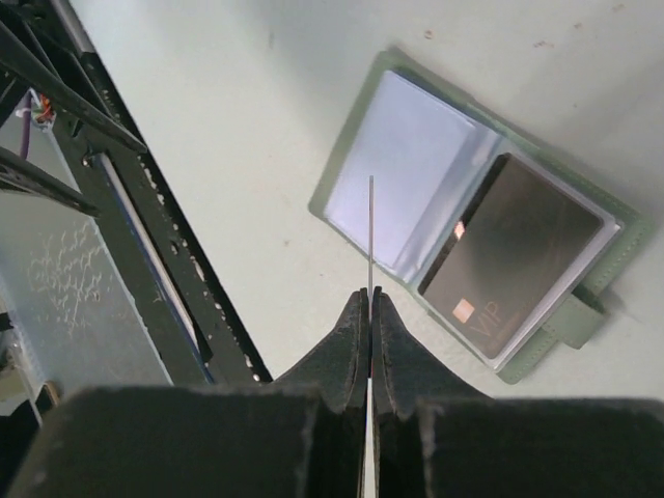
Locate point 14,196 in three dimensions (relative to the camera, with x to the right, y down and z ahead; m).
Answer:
(-0.427, -0.071, 0.643)

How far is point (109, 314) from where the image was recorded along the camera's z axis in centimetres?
51.0

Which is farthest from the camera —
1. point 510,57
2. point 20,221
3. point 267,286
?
point 20,221

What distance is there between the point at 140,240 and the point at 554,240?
37.9 centimetres

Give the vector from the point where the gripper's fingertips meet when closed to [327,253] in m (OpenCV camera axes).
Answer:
(-0.015, -0.014, 0.143)

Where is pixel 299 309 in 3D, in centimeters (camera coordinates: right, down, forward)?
(-2.2, 4.3, 31.9)

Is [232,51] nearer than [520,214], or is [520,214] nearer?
[520,214]

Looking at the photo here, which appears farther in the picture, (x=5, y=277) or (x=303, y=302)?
(x=5, y=277)

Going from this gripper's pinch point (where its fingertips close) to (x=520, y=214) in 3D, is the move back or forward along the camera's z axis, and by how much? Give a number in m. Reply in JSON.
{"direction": "forward", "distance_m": 0.045}

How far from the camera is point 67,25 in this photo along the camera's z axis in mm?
457

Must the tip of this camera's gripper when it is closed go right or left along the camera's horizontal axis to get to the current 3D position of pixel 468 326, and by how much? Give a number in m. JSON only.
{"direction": "right", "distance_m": 0.056}

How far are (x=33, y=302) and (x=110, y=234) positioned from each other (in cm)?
29.0

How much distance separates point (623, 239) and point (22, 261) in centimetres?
74.3

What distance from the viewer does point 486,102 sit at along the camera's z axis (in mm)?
208

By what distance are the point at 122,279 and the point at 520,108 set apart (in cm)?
41.5

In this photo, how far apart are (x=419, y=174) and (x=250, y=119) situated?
0.476 ft

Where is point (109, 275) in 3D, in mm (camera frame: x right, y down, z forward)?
(-232, 28, 493)

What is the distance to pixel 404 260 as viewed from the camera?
24.4cm

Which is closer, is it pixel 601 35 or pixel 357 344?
pixel 357 344

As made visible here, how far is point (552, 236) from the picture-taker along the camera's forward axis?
0.606ft

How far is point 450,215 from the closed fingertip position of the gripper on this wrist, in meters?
0.091

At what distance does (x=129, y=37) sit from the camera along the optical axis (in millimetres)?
401

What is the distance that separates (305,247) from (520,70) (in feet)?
0.558

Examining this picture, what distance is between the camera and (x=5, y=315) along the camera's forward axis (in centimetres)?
75.4

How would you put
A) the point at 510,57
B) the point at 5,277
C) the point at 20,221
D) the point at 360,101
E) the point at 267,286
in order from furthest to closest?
the point at 5,277 → the point at 20,221 → the point at 267,286 → the point at 360,101 → the point at 510,57

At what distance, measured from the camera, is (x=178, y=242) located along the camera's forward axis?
0.402m

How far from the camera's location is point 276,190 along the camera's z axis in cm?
31.3
